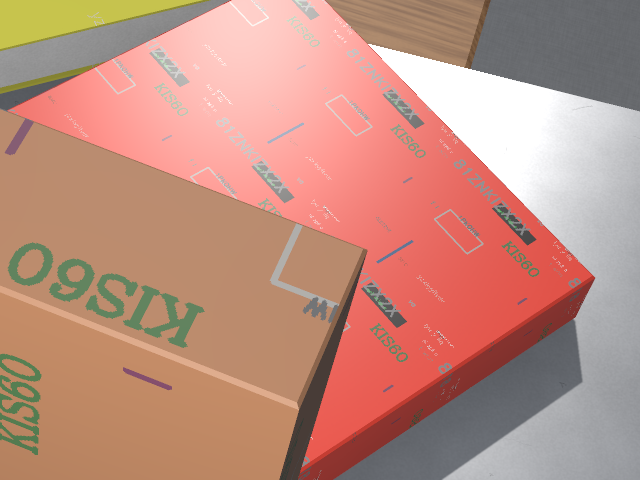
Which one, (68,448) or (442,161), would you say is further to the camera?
(442,161)

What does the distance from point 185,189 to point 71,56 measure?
231 mm

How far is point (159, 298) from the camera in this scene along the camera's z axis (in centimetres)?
31.2

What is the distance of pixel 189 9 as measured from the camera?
1.815ft

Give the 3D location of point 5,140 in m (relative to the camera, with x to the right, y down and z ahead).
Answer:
(-0.058, -0.018, 0.327)

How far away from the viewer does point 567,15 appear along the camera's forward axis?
1597 millimetres

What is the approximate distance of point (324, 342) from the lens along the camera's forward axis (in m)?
0.313

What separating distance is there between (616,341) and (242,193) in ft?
0.394

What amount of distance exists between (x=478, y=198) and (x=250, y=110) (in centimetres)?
7.2

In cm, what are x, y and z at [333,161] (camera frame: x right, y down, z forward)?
(0.4, -2.3, 51.9)

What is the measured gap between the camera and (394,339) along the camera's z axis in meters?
0.487

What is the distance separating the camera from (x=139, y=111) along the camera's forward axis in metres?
0.519

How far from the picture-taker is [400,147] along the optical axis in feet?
1.725

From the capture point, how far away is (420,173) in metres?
0.521

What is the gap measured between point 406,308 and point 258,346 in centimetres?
18.7

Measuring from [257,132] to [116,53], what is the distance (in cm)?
6.3

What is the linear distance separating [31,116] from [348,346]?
11.5cm

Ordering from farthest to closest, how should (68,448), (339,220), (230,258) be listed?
(339,220)
(68,448)
(230,258)

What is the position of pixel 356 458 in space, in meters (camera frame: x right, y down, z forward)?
(0.010, 0.060, 0.485)

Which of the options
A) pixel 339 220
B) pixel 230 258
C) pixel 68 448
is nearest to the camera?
pixel 230 258

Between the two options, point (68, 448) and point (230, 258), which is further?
point (68, 448)

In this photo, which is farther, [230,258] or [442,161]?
[442,161]

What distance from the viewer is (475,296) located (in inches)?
19.66
